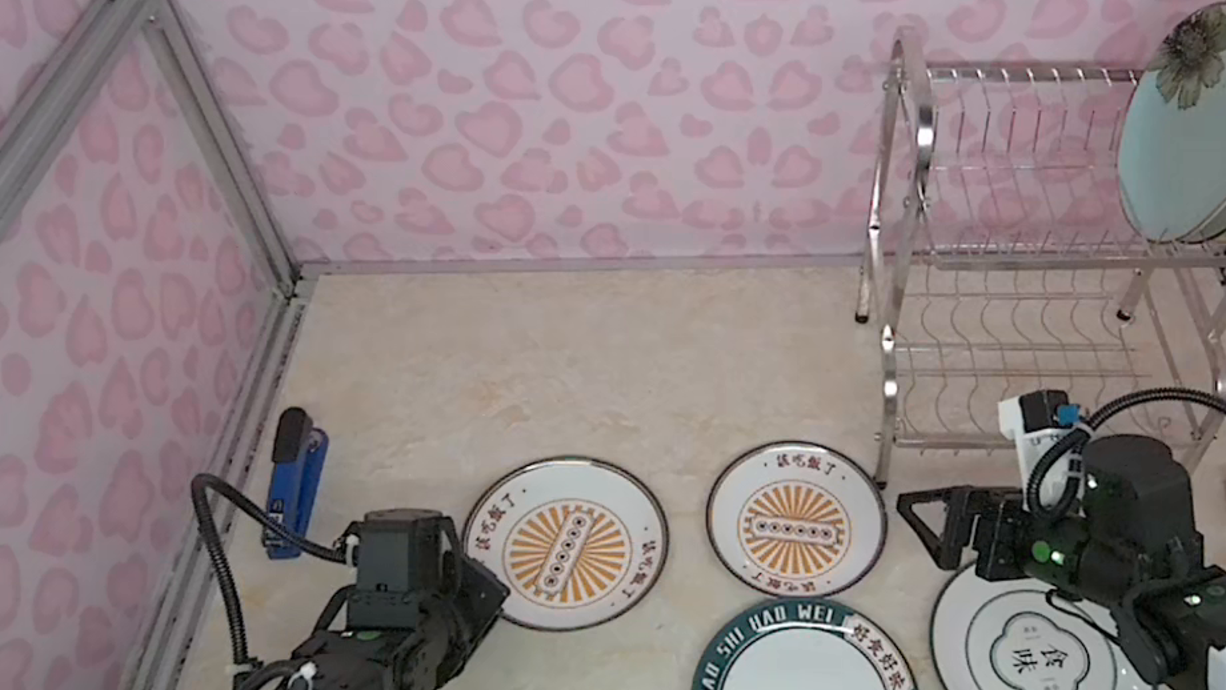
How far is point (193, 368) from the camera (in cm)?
108.9
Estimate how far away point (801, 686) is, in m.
0.885
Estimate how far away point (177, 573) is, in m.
1.028
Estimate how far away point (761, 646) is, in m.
0.912
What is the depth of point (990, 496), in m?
0.754
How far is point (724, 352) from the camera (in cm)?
114.5
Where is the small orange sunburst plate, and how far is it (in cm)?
(801, 518), 99.8 cm
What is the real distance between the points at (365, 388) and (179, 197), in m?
0.278
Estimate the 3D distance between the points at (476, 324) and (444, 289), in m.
0.073
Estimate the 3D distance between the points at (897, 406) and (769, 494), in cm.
17.0
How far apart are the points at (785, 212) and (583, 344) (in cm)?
29.4
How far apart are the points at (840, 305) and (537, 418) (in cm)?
38.1
